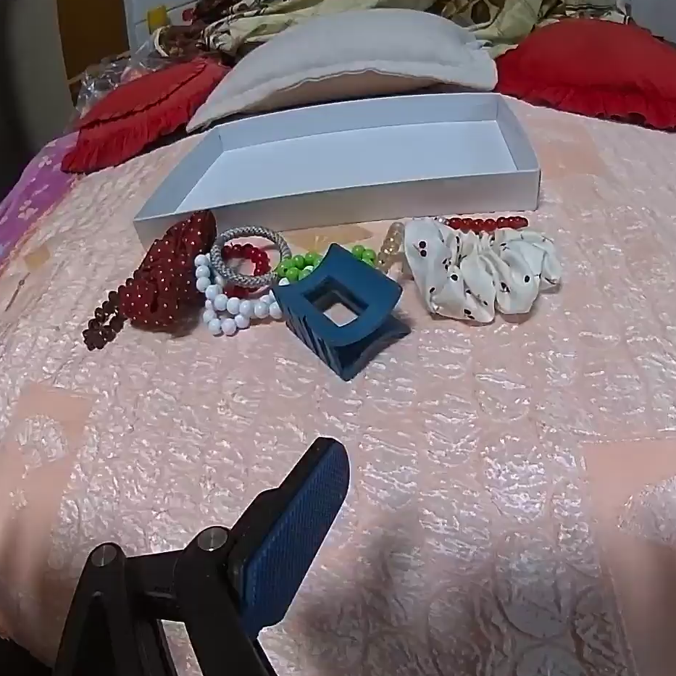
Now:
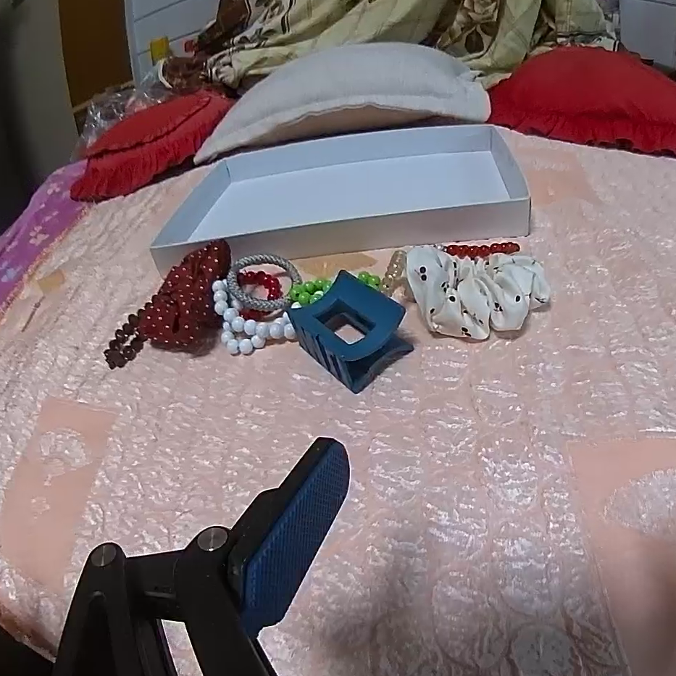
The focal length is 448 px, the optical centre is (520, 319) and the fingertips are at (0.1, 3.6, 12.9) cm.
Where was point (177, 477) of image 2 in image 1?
[153, 472]
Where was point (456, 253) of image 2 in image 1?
[459, 227]
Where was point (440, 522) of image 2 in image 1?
[438, 531]
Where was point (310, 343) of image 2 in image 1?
[296, 324]
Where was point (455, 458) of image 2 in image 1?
[455, 458]
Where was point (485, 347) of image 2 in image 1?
[490, 331]
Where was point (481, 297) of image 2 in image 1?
[486, 276]
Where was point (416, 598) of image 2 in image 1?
[412, 615]
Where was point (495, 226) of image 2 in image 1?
[501, 199]
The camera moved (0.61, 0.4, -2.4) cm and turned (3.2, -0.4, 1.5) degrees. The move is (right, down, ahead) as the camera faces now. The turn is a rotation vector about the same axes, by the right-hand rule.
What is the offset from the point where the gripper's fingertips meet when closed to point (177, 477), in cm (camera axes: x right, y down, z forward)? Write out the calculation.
In image 1: (153, 472)
Lens distortion: too large to triangulate
Depth by eye ≈ 17.3 cm
Right of the camera ≈ -18.1 cm
Down from the camera ≈ 8.3 cm
From the fingertips = (right, down, depth) − fingertips = (-18.1, 8.3, 17.3) − (0.1, 3.6, 12.9) = (-18.2, 4.7, 4.4) cm
Between the fingers? no
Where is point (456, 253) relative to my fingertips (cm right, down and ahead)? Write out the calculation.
In image 1: (459, 227)
Lens distortion: small
Corrected for the turn = (459, 227) rotated by (-3.2, 0.4, -1.5) degrees = (461, 254)
Shift in x = 461 − 456 = 5 px, too small to triangulate
Depth by eye ≈ 31.4 cm
Right of the camera = (x − centre x) × depth / focal length = (456 − 520) × 31.4 / 448 = -4.5 cm
Down from the camera = (y − centre y) × depth / focal length = (253 − 319) × 31.4 / 448 = -4.6 cm
From the fingertips = (right, down, depth) − fingertips = (-4.5, -4.6, 31.4) − (0.1, 3.6, 12.9) = (-4.6, -8.2, 18.5) cm
Between the fingers? no
